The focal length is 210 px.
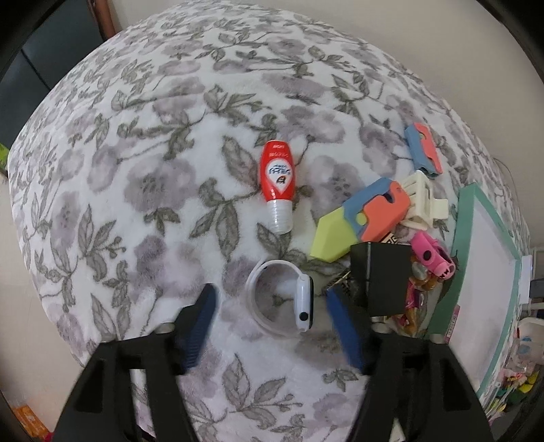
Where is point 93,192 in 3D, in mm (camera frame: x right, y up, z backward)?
(-184, 42, -155)

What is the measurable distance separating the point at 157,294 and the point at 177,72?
269mm

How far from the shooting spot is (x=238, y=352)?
14.3 cm

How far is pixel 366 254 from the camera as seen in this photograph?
0.125 metres

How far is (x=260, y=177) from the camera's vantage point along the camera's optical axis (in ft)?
0.564

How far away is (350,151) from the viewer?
0.613ft

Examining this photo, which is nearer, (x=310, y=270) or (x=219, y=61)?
(x=310, y=270)

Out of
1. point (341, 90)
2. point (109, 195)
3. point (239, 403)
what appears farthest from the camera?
point (341, 90)

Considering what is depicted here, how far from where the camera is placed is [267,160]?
0.517 ft

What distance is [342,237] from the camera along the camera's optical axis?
155 mm

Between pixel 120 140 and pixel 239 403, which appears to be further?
pixel 120 140

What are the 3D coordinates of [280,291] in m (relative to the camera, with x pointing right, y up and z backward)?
(0.007, -0.044, -0.156)

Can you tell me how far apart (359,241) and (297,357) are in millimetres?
105

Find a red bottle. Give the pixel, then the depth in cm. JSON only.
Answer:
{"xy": [277, 183], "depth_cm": 15.3}

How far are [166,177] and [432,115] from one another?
15.15 inches

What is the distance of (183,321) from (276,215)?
0.099 m

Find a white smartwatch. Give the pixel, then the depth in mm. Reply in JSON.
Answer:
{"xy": [299, 299], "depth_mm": 128}

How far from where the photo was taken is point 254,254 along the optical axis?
0.160 metres

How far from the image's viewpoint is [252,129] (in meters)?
0.180
